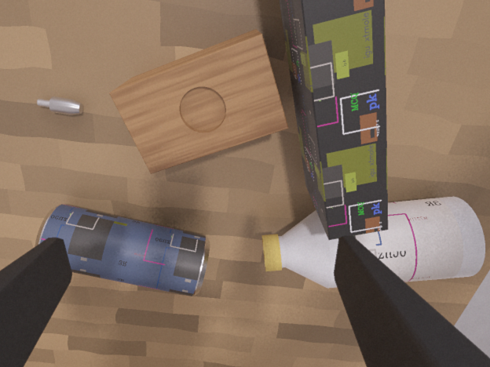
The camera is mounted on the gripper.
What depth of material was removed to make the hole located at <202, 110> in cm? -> 0.4cm
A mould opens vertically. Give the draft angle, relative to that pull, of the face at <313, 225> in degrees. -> 8°
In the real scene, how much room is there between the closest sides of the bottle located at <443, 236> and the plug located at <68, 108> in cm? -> 17.1cm
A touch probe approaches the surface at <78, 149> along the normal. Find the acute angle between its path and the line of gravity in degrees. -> 0°
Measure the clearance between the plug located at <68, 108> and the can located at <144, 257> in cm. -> 7.6cm
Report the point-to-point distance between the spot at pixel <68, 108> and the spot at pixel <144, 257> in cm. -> 12.6cm
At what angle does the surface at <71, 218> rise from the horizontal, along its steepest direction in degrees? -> 77°
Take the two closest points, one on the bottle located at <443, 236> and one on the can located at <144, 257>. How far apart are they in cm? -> 4.5cm
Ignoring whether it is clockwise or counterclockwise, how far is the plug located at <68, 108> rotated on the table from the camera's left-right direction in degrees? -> 10°
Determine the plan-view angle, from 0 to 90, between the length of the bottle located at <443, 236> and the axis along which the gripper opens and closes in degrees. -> 6°
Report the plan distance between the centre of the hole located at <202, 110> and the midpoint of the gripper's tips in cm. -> 1.8cm
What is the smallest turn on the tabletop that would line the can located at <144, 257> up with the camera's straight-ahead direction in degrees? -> 70°
